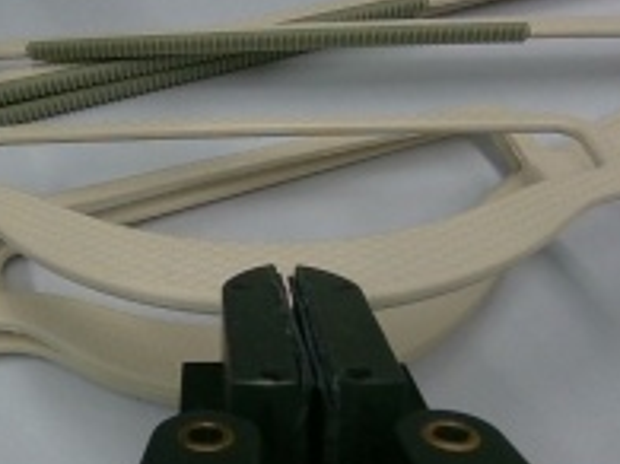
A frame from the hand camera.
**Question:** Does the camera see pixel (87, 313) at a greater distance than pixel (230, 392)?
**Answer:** Yes

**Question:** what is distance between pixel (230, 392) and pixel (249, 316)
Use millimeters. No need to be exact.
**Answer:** 15

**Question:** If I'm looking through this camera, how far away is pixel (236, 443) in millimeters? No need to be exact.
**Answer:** 68

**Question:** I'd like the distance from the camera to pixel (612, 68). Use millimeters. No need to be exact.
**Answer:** 232

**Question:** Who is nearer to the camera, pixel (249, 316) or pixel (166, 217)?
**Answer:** pixel (249, 316)

